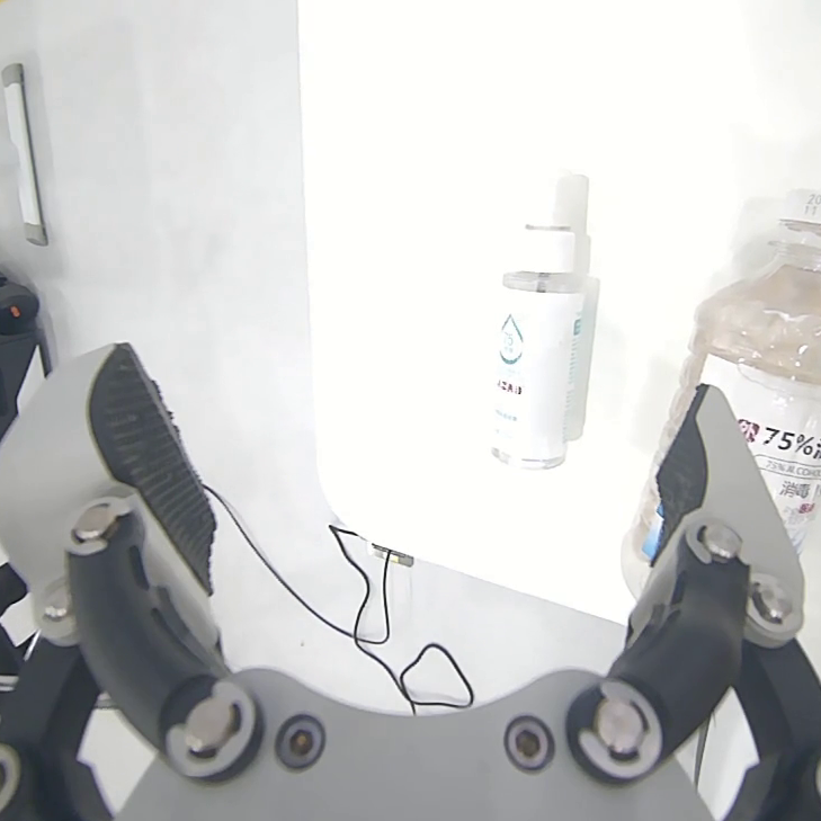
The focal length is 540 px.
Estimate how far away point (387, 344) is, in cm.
33.2
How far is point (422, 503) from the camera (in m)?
0.347
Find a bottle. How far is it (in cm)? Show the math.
Pixel: (543, 297)
Edges: (531, 469), (547, 185)
Size in the image = sqrt((547 - 531)**2 + (469 - 185)**2) = 284 px
True size ~ 13.8 cm
Distance from the camera = focal length * true size / size in the image = 540 * 13.8 / 284 = 26.2 cm
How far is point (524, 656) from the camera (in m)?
1.090
